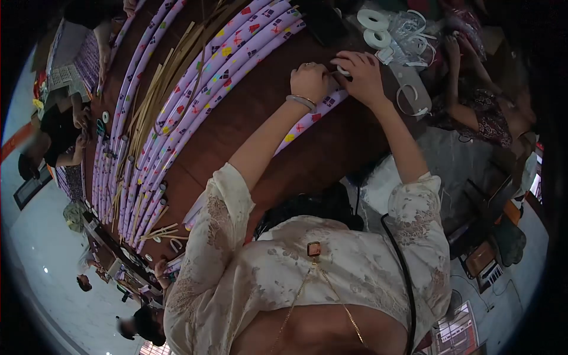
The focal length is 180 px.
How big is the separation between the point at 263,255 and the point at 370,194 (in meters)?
0.650

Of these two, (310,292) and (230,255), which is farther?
(230,255)

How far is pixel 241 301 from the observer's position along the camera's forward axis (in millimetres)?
172

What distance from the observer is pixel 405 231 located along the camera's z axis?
21.6 cm

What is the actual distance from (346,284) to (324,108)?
0.347m

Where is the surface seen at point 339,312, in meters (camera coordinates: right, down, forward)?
(0.063, 0.137, 0.144)

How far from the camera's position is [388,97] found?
1.192ft

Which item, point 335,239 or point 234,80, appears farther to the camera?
point 234,80

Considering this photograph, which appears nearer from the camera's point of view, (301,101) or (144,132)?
(301,101)

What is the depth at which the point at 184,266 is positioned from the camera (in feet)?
0.665

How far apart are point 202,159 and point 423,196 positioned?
0.573m

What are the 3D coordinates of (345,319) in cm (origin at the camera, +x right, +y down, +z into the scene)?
(6.8, 14.2, 13.6)

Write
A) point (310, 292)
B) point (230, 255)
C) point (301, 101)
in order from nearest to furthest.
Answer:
point (310, 292) → point (230, 255) → point (301, 101)

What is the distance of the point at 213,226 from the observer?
0.237 m

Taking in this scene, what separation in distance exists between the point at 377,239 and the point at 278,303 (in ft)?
0.534

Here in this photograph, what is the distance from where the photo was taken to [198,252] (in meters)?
0.213

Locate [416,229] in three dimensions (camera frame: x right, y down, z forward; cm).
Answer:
(20.8, 7.4, 20.8)

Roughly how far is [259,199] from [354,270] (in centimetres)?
35.9

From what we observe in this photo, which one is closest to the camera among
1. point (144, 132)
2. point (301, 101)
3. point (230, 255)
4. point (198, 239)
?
point (198, 239)

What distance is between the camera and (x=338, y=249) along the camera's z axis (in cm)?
22.1

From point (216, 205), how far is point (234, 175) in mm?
54

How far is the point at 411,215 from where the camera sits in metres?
0.238

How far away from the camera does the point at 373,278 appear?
168 millimetres
